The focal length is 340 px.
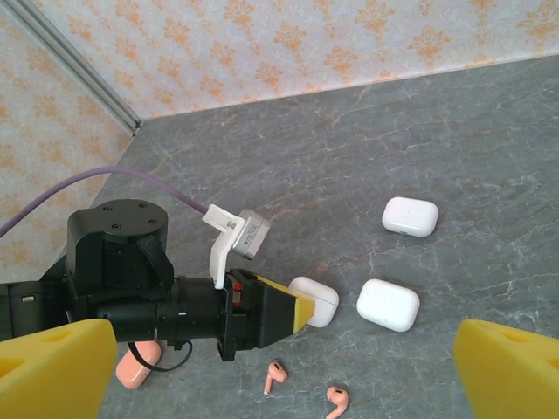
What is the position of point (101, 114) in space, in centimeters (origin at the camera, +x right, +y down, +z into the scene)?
(-44.5, -22.6, 83.2)

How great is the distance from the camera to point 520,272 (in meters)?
0.33

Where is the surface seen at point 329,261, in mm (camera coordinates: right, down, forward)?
(57, 67, 421)

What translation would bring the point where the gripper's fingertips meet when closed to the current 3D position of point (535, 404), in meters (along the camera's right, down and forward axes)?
(0.048, 0.003, -0.028)

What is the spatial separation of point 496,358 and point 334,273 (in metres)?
0.34

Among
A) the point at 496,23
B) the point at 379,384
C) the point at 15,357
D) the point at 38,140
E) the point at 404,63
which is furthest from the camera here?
the point at 38,140

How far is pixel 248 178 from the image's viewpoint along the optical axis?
1.857 feet

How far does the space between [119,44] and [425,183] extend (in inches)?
26.10

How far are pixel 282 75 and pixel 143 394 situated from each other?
563 millimetres

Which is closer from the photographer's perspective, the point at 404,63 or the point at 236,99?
the point at 404,63

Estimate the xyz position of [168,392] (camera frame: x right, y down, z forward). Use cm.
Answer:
(-13.8, 22.3, 40.7)

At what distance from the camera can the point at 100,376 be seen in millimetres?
87

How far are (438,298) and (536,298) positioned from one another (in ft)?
0.27

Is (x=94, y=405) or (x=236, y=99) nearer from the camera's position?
(x=94, y=405)

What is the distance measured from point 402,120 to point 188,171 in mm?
388

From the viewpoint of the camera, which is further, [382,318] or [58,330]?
[382,318]

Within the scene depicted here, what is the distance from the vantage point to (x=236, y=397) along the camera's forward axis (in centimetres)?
37.2

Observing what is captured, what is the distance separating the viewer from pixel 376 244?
408mm

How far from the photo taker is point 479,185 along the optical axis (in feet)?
1.31

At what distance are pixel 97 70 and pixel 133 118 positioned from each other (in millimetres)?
135

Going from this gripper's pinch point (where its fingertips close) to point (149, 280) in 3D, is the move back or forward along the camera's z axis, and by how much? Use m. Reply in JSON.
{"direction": "forward", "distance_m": 0.180}

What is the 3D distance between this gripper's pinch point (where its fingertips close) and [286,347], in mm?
313

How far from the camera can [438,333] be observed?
32.9cm

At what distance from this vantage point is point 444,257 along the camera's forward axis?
0.37m

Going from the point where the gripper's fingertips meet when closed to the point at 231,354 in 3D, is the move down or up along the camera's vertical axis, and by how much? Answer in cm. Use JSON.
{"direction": "down", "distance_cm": 9.2}

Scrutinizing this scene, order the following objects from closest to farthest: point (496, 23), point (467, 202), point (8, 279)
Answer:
1. point (467, 202)
2. point (496, 23)
3. point (8, 279)

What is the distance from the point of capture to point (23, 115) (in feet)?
2.25
